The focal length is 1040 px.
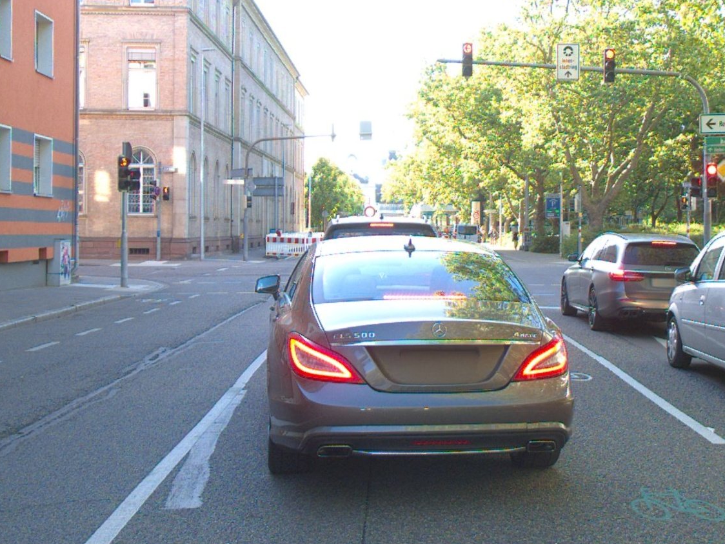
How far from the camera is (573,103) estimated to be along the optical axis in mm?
54025

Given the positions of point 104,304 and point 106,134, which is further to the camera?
point 106,134

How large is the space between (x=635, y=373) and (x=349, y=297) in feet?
19.5

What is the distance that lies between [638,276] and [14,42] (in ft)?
48.8

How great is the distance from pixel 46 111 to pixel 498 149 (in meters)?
47.6

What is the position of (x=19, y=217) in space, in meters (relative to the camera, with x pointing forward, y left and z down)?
(23.59, 7.62, -1.17)

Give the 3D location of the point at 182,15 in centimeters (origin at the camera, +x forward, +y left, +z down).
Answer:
(4415, 761, -1033)

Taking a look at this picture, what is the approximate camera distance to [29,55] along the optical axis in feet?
78.8

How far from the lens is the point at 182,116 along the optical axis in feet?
145

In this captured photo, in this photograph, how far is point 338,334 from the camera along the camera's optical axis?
220 inches

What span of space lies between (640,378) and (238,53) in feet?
159

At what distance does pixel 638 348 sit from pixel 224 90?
42.8 metres

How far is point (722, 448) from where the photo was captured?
7.38m

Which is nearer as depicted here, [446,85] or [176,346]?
[176,346]

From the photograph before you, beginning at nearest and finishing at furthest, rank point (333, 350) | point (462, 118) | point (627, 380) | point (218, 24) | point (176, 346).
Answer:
point (333, 350) < point (627, 380) < point (176, 346) < point (218, 24) < point (462, 118)

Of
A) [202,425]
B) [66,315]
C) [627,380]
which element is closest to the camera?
[202,425]

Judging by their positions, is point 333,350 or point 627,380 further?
point 627,380

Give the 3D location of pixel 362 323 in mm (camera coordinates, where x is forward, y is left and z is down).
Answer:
(5719, -5, 268)

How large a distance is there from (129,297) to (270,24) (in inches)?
1731

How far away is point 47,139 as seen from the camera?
996 inches

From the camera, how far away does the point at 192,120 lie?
4539 cm

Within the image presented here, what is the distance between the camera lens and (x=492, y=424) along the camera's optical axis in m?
5.66

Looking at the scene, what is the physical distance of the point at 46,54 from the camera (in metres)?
25.7
